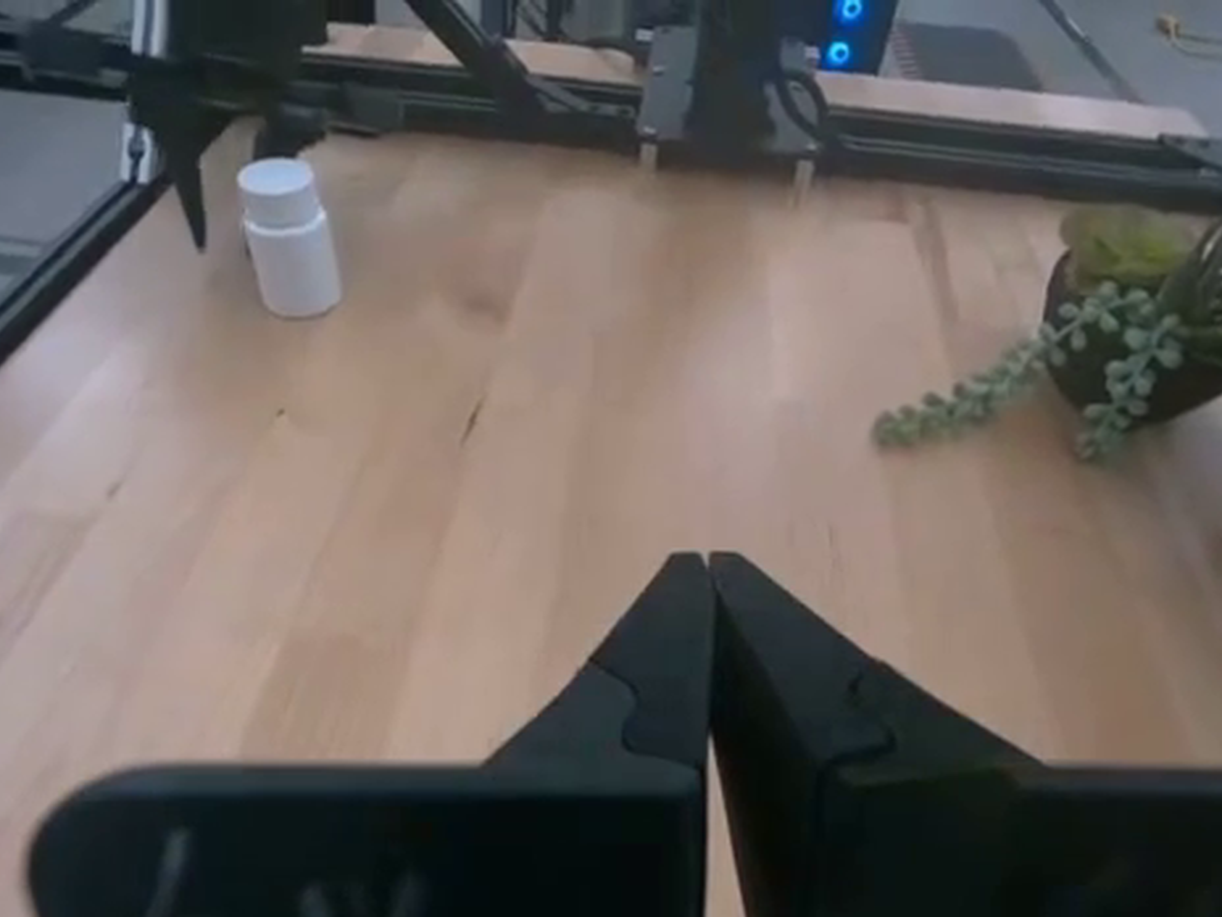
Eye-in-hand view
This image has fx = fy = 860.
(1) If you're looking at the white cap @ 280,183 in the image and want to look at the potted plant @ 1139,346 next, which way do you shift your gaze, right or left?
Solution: right
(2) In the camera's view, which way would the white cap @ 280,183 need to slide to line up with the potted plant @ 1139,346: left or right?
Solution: right
